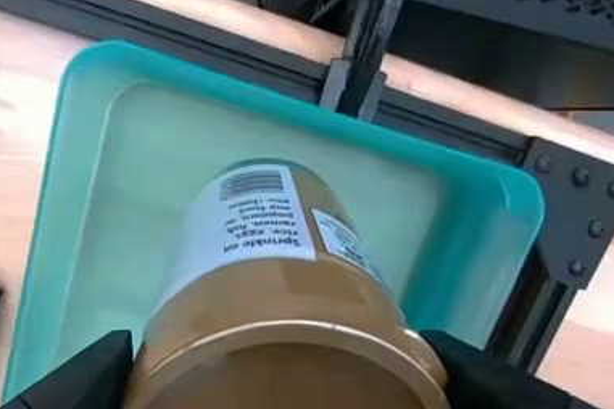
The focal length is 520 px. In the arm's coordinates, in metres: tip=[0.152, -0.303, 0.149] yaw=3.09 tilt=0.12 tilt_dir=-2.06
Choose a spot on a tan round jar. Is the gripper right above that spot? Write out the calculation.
Tan round jar: pixel (276, 342)
Going straight down, the gripper lands at: (280, 352)
Offset right in the picture ≈ -0.005 m
Offset up in the picture ≈ 0.013 m
Picture right, in the arm's axes = (cos(yaw), sin(yaw)) = (cos(3.09), sin(3.09)) = (-0.999, 0.052)
Picture up, in the arm's axes = (-sin(yaw), cos(yaw)) = (-0.052, -0.999)
Move = offset right · picture right + offset up · picture up = -0.005 · (-0.999, 0.052) + 0.013 · (-0.052, -0.999) = (0.004, -0.013) m
New position = tip + move = (0.152, -0.303) + (0.004, -0.013) = (0.156, -0.316) m
Distance to move = √(0.004² + (-0.013)²) = 0.014 m
Lined up (within 0.02 m)? 0.014 < 0.02, so yes
